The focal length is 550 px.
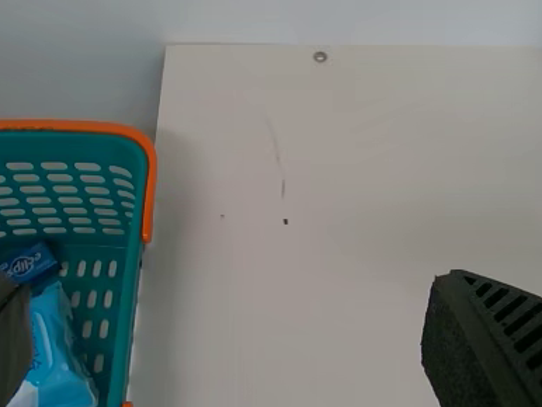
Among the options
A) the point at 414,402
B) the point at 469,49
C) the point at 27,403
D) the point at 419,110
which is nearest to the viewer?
the point at 414,402

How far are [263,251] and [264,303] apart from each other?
49mm

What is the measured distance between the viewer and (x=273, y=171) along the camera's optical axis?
20.87 inches

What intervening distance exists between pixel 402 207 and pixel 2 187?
40.0 cm

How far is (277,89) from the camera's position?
583 mm

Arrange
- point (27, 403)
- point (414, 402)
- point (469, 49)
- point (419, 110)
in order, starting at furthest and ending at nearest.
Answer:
point (469, 49) > point (419, 110) > point (27, 403) > point (414, 402)

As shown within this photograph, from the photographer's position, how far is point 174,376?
0.430 meters

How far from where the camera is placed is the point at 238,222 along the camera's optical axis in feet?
1.647

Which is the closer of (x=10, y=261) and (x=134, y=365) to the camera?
(x=134, y=365)

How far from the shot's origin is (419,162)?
1.768 ft

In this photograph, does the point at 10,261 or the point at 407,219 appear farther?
the point at 10,261

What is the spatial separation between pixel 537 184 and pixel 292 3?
0.988 ft

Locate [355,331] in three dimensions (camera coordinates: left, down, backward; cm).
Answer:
(-7.1, 10.7, -45.1)

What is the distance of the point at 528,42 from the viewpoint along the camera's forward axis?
24.18 inches

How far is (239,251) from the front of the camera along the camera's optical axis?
48.7 centimetres

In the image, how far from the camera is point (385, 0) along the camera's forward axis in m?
0.570

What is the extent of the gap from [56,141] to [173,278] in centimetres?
17.0

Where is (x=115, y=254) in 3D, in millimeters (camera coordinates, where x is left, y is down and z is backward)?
(181, 60, -636)

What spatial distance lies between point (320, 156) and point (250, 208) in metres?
0.089

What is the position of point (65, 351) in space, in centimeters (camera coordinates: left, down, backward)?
(20.2, 14.5, -52.6)

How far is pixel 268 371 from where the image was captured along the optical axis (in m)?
0.434

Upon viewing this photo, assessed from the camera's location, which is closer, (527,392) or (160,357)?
(527,392)

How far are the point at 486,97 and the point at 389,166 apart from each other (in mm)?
141
